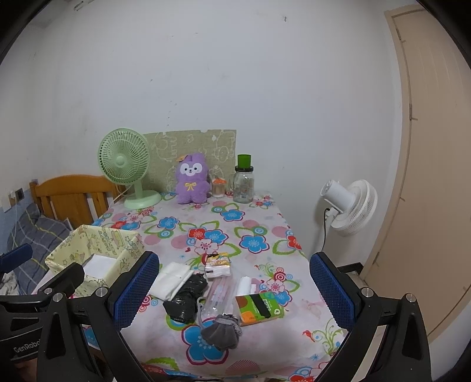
1. Tell me the distance from the viewpoint to the green desk fan at <126, 167>. [metres]
0.552
2. Tell me the distance from the viewpoint to the white floor fan at <352, 206>. [metres]
0.687
3. Tell me the distance from the viewpoint to the black crumpled bag at <185, 297>. [metres]
0.277
4. Tell me the distance from the viewpoint to the green-orange packet at <258, 305>. [metres]
0.262
5. Tell me the distance from the viewpoint to the yellow cartoon-print fabric box at <97, 255>. [metres]
0.363
6. Tell me the distance from the viewpoint to the toothpick holder at <218, 188>. [metres]
0.751
7. Can you tell how far the purple plush at <193, 179> is from the camera in metres?
0.695
